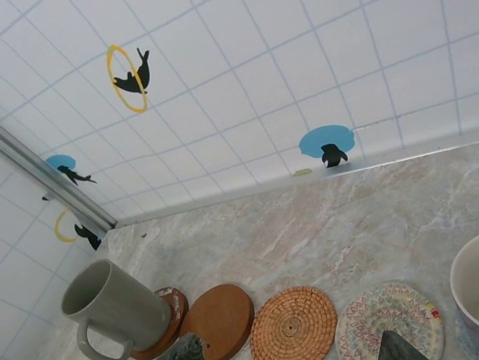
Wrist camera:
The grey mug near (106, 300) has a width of 13.1 centimetres.
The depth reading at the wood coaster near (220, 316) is 45.9 centimetres.
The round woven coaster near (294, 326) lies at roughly 40.5 centimetres from the camera.
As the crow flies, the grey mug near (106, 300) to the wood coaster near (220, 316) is 13.6 centimetres.
